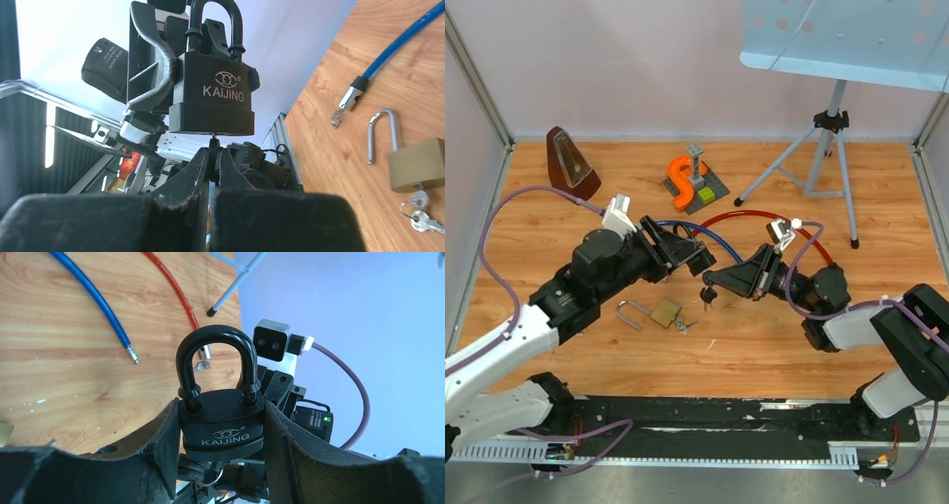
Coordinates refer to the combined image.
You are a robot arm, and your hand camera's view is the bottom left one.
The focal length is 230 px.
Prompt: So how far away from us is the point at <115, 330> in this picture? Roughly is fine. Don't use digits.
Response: Thirty-four centimetres.

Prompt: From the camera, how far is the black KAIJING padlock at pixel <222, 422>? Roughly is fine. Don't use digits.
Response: Twelve centimetres.

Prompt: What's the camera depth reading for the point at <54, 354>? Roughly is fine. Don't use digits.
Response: Twenty-seven centimetres.

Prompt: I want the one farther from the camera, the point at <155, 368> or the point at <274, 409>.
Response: The point at <155, 368>.

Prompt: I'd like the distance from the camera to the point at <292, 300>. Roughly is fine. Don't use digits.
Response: Seventy-two centimetres.

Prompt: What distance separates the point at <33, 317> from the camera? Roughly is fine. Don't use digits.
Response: Twenty-six centimetres.

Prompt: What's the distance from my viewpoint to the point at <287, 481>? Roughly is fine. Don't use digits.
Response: Nine centimetres.

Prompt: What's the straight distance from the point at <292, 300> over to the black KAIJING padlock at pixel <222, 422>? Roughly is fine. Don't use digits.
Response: Seventy centimetres.

